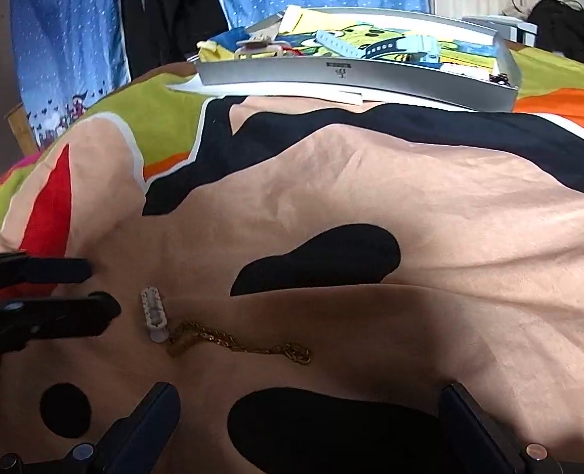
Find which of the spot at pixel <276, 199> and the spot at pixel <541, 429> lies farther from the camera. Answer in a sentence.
Depth comparison of the spot at pixel <276, 199> and the spot at pixel <541, 429>: the farther is the spot at pixel <276, 199>.
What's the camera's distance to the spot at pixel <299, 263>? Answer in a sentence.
Seen from the camera, the spot at pixel <299, 263> lies at a depth of 19.2 centimetres.
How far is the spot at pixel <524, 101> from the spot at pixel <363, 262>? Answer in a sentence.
A string stretched from the spot at pixel <524, 101> to the spot at pixel <363, 262> would measure 24.2 centimetres.
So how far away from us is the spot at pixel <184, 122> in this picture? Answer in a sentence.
From the viewpoint of this photo, the spot at pixel <184, 122> is 29.2 centimetres away.
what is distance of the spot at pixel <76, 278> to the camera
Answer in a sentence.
The distance from the camera to the spot at pixel <76, 278> comes out to 18.8 centimetres.
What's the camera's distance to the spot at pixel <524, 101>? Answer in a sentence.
The scene depth at the spot at pixel <524, 101> is 21.9 centimetres.
